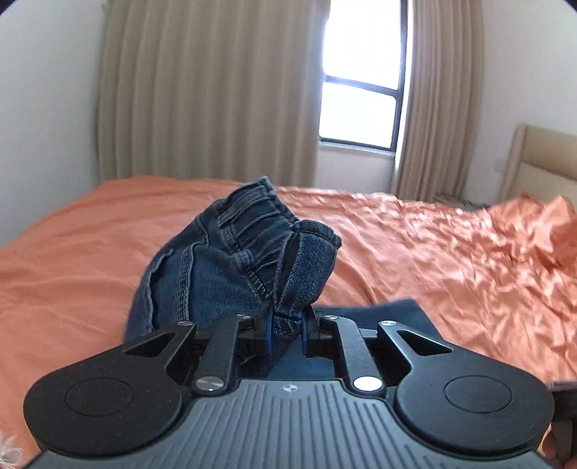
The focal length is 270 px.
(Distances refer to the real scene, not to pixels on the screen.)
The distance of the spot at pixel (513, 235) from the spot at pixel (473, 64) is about 1.4 meters.
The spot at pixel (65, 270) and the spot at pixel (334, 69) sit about 1.8 meters from each other.
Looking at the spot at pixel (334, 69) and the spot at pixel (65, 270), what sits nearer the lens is the spot at pixel (65, 270).
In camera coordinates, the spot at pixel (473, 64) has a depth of 1.3 meters.
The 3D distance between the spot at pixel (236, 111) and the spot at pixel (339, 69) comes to 0.8 meters.
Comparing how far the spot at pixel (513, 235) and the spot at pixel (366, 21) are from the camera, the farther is the spot at pixel (366, 21).
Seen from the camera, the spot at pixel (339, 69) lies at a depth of 1.5 meters.
